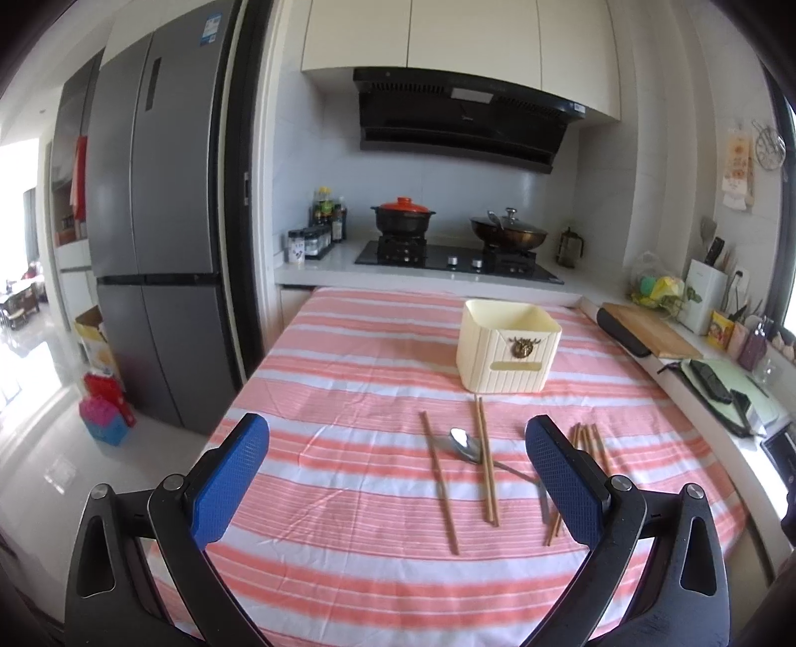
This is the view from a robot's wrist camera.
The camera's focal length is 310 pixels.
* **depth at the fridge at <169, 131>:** 65.4 cm
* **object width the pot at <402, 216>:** 20.2 cm
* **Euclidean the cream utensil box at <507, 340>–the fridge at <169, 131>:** 116.8 cm
